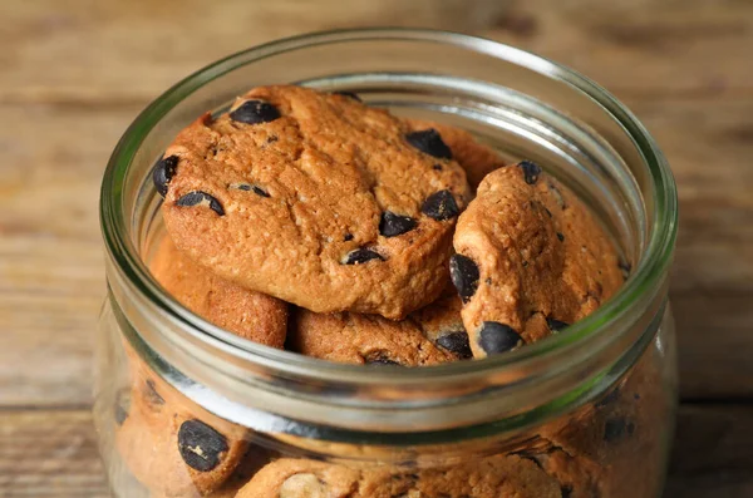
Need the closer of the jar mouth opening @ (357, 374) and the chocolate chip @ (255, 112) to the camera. The jar mouth opening
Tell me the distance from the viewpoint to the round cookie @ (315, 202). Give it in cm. 29.7 cm
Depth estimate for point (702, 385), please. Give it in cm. 38.3 cm
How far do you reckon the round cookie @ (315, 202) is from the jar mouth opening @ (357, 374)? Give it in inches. 1.8 in
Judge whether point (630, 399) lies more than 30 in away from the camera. No
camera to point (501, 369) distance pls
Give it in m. 0.265 m
